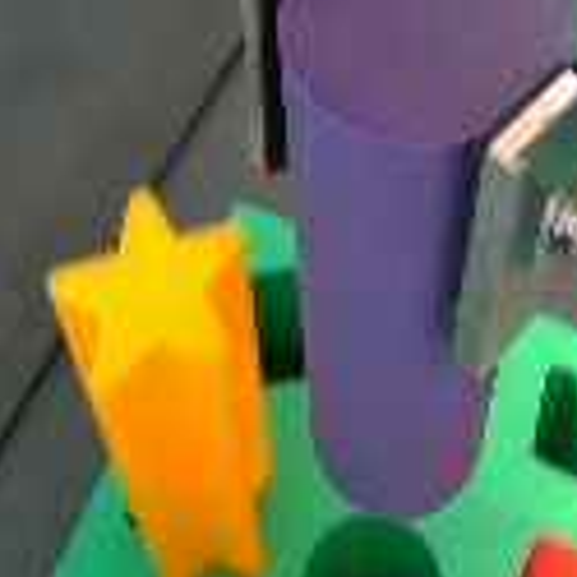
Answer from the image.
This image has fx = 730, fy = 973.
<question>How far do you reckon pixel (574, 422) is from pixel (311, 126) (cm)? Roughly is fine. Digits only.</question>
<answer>21</answer>
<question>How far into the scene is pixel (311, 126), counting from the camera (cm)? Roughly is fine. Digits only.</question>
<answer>13</answer>
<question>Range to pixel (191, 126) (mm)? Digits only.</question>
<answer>461</answer>
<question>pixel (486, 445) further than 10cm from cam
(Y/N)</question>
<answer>Y.</answer>
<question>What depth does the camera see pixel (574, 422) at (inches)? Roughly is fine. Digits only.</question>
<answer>12</answer>
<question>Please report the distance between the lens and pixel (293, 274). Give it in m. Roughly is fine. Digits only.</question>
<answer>0.34</answer>
